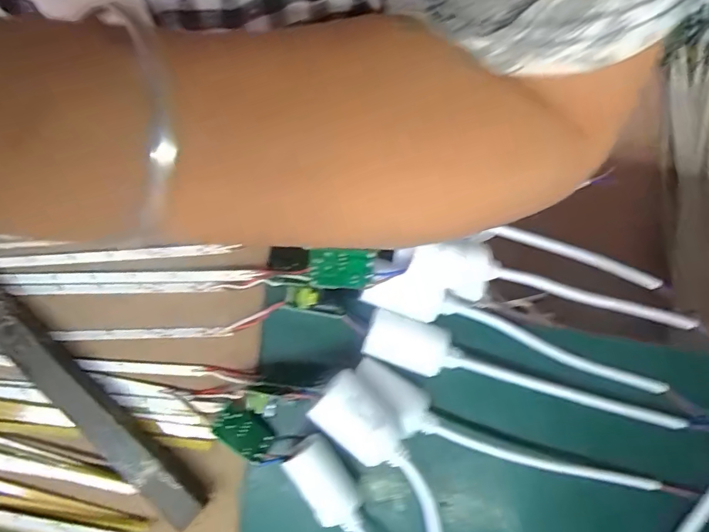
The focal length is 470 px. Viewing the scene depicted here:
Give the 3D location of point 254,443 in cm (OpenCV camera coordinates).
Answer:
(-5.8, 10.3, 27.0)

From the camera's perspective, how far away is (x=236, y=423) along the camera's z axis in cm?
26.7

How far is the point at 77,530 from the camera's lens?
0.877 feet

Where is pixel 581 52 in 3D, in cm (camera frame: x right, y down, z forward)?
(6.8, -6.4, 14.4)

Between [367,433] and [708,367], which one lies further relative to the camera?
[708,367]

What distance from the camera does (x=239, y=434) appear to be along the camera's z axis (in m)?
0.266

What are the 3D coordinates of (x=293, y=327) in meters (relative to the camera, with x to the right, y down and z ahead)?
(-0.038, 0.038, 0.288)

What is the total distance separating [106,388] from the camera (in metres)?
0.277

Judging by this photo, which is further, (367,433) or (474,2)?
(367,433)

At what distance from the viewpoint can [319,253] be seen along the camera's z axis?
0.261 metres

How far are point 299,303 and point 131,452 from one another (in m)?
0.126

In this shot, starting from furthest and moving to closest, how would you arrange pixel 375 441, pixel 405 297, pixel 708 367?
pixel 708 367
pixel 405 297
pixel 375 441

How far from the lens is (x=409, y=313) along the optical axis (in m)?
0.270

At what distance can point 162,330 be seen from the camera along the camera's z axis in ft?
0.943

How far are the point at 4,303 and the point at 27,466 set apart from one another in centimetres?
9.8

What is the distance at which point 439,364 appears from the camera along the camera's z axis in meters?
0.265

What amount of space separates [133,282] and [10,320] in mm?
70

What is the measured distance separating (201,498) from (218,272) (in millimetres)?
130

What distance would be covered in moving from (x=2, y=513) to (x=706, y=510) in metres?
0.402

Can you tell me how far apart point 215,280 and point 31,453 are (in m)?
0.148

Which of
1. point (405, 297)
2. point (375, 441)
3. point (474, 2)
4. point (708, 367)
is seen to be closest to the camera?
point (474, 2)

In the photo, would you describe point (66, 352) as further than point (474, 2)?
Yes

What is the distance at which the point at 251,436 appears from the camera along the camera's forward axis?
0.270 metres
